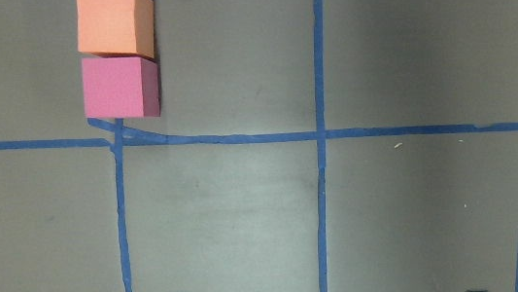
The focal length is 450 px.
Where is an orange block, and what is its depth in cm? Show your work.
Position in the image: (116, 15)
Opposite edges: (78, 22), (153, 22)
Size in pixels = 153 - 78 = 75 px
Physical size: about 7.4 cm
Distance = focal length * physical size / size in pixels = 450 * 7.4 / 75 = 44.4 cm
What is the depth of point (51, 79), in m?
0.51
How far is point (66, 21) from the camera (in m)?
0.50
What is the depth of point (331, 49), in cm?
50.4
